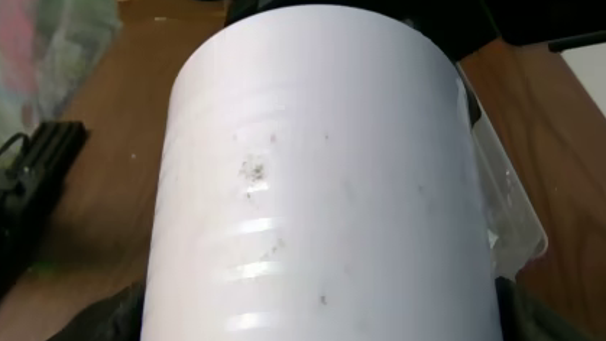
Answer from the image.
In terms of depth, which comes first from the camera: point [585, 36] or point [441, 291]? point [441, 291]
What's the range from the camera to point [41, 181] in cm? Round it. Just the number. 57
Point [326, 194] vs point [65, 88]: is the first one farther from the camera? no
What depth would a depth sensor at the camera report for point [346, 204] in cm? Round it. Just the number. 8
